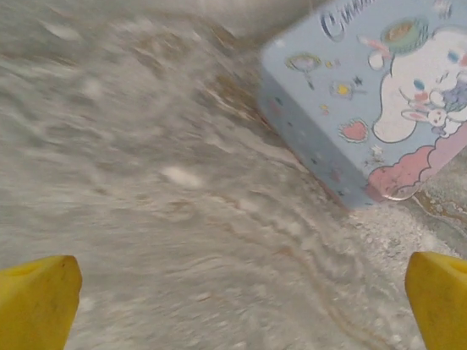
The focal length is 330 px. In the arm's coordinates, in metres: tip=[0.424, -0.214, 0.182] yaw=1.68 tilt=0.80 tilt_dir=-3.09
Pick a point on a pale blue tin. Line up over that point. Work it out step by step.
Pale blue tin: at (389, 72)
Where the gripper would land: (229, 270)
Offset right in the image ≈ 0.101 m
Offset up in the image ≈ 0.121 m
Image right, in the arm's axes = (cos(yaw), sin(yaw)) = (cos(1.68), sin(1.68)) = (-0.109, 0.994)
Image up, in the arm's axes = (-sin(yaw), cos(yaw)) = (-0.994, -0.109)
Move = offset right * image right + offset up * image up = 0.101 * (-0.109, 0.994) + 0.121 * (-0.994, -0.109) = (-0.131, 0.087) m
Target = tip + move = (0.424, -0.214) + (-0.131, 0.087) = (0.293, -0.127) m
Distance to move = sqrt((-0.131)^2 + 0.087^2) = 0.157 m
Lined up already (within 0.02 m)? 0.157 >= 0.02, so no
